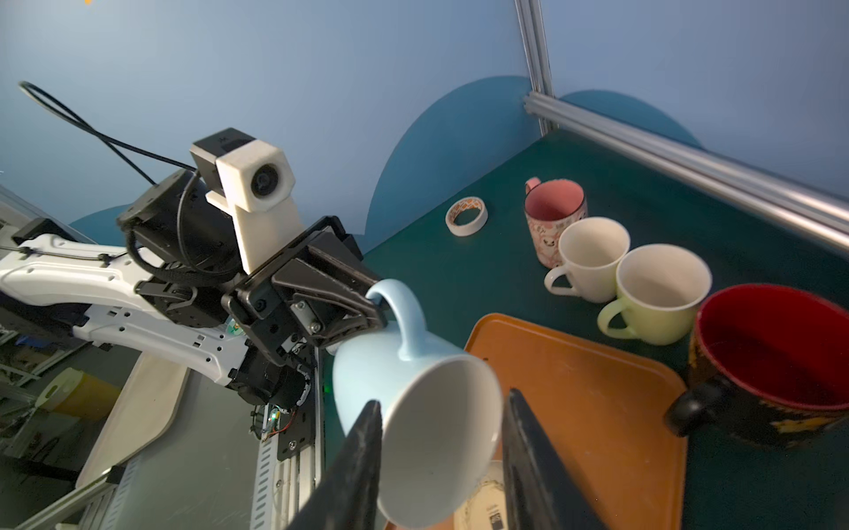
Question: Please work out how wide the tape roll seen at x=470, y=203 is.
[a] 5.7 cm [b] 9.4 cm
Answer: b

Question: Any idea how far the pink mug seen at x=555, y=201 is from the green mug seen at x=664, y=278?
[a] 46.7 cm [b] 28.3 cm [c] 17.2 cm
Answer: c

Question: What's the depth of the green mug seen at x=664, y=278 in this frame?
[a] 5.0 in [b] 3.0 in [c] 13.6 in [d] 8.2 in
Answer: c

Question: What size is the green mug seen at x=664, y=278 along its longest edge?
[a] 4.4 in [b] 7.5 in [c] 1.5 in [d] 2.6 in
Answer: a

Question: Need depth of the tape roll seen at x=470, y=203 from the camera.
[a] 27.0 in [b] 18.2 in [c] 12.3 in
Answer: a

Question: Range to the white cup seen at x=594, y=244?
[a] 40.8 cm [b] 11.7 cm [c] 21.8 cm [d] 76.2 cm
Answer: a

